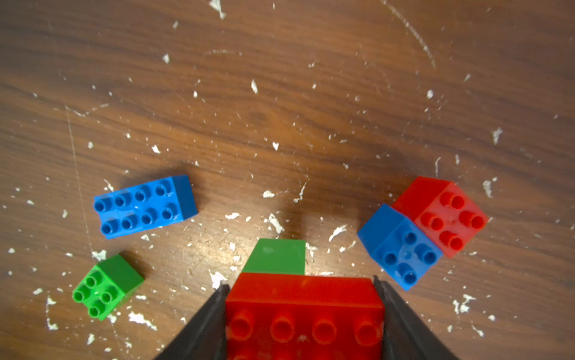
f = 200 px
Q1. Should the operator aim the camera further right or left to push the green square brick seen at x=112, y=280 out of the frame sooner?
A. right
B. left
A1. A. right

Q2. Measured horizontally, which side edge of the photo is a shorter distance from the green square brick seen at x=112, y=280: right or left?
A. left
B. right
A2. A. left

